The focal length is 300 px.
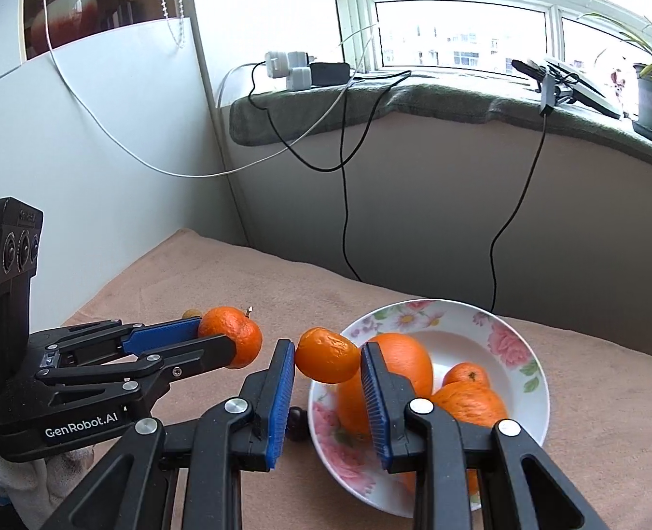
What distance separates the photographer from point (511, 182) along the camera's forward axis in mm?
300

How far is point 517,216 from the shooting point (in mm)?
318

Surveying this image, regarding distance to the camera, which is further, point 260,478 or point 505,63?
point 505,63

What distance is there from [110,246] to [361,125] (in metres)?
0.409

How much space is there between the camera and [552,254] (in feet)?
1.031

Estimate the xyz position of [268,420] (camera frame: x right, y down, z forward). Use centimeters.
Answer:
(-1.6, 4.2, 7.2)

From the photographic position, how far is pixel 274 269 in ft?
1.185

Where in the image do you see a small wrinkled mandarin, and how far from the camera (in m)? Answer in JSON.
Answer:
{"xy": [327, 354], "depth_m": 0.117}

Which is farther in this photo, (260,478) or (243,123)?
(243,123)

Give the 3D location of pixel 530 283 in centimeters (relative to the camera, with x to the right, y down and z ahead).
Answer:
(29.4, 2.4, 35.4)

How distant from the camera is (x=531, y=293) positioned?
1.181 ft

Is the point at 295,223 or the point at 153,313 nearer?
the point at 153,313

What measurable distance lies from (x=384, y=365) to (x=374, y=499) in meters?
0.104

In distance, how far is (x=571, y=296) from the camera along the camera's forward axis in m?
0.325

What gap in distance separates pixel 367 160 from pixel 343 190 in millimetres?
63

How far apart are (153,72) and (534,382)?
615mm

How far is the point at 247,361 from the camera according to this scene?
16.5 cm

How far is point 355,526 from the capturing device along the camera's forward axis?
0.136 m
